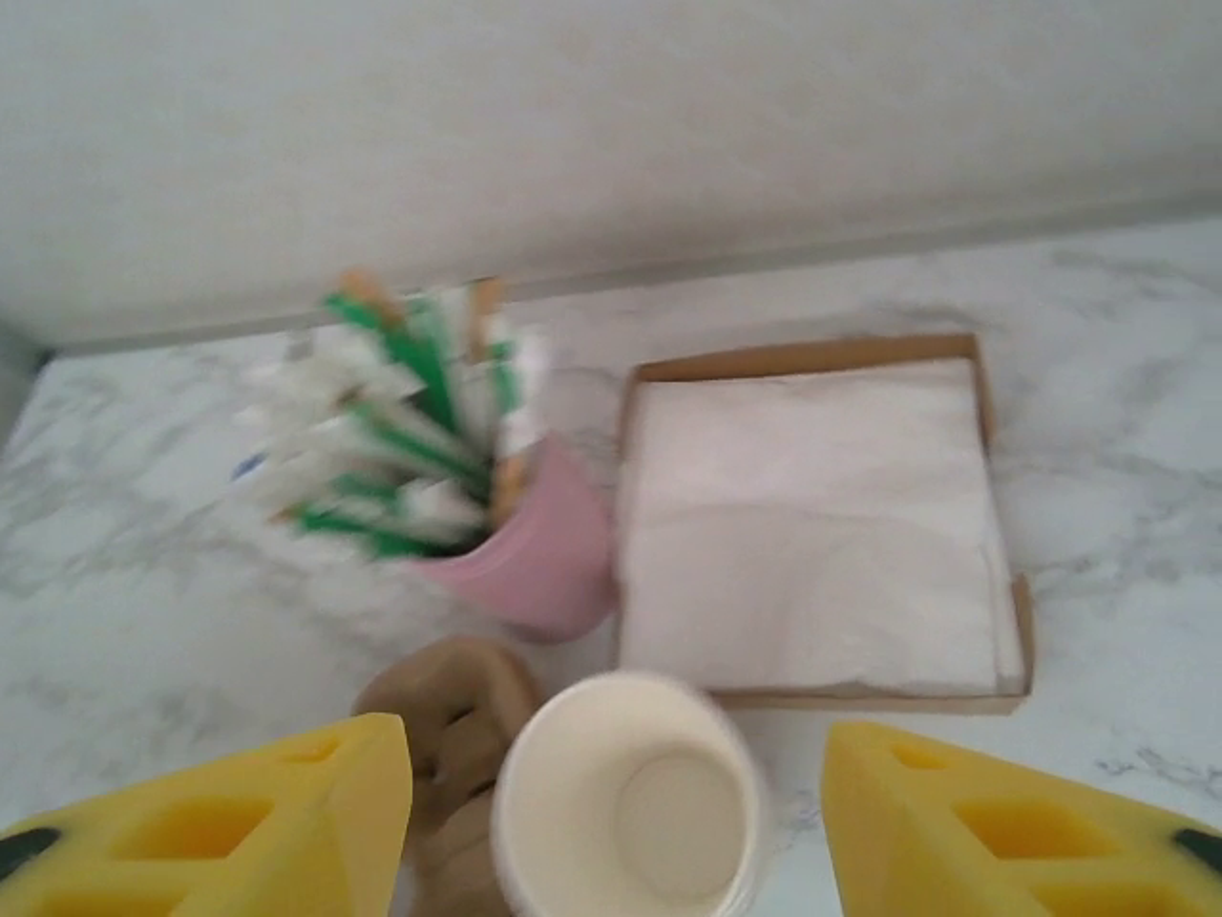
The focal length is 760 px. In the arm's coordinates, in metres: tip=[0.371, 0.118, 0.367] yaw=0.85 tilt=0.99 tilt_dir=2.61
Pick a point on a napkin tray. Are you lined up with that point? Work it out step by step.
Napkin tray: at (821, 526)
Where the gripper would land if lowered vertically: (765, 834)
Gap right in the image ≈ 0.032 m
Gap up in the image ≈ 0.162 m
Image right, in the arm's axes = (cos(yaw), sin(yaw)) = (cos(0.85), sin(0.85)) = (0.660, 0.751)
Image up, in the arm's axes = (-sin(yaw), cos(yaw)) = (-0.751, 0.660)
Move = gap right * image right + gap up * image up = 0.032 * (0.660, 0.751) + 0.162 * (-0.751, 0.660) = (-0.101, 0.131) m
Target = tip + move = (0.371, 0.118) + (-0.101, 0.131) = (0.270, 0.249) m
Distance to move = sqrt((-0.101)^2 + 0.131^2) = 0.165 m
Lined up (within 0.02 m)? 0.165 >= 0.02, so no
